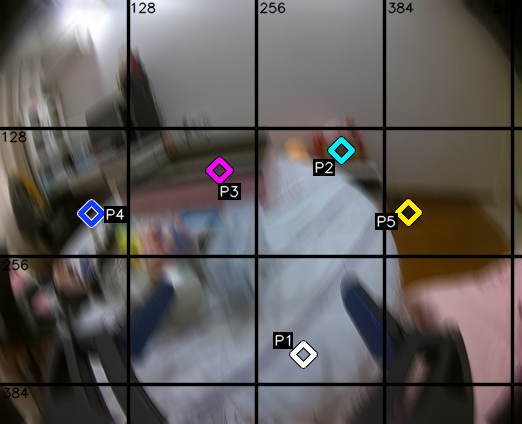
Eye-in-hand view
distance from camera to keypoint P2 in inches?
about 45.0 inches
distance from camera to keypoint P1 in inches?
about 4.4 inches
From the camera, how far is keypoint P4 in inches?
about 72.1 inches
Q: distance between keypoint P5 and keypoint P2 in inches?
about 30.4 inches
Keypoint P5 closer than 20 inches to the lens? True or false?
false
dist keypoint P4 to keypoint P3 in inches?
about 98.5 inches
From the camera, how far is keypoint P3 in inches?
about 10.8 inches
